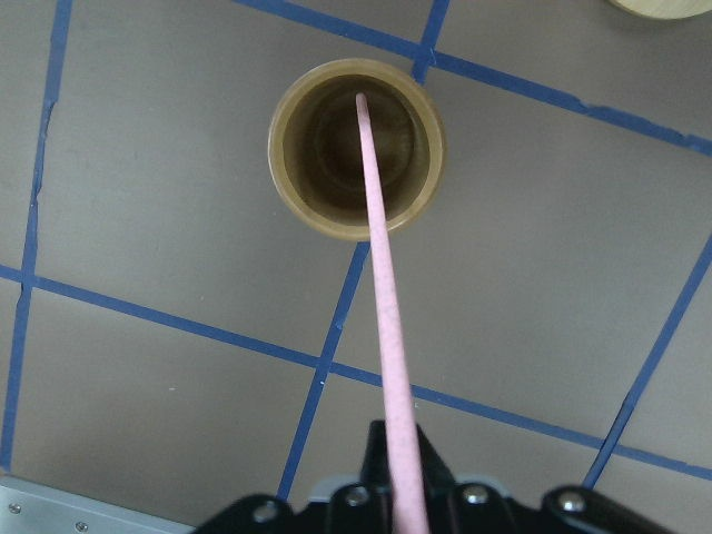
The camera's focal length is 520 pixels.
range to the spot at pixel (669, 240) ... 37 cm
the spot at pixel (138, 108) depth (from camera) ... 36 cm
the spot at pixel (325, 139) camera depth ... 35 cm
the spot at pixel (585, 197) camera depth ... 36 cm
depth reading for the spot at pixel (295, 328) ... 40 cm
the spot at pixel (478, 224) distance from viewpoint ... 37 cm
